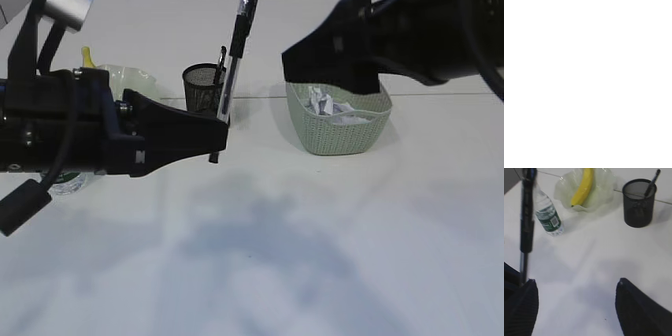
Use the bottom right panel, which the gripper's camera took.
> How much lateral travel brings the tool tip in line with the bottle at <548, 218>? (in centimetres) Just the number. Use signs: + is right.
-7.0
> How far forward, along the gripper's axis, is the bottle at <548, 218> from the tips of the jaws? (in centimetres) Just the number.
39.6
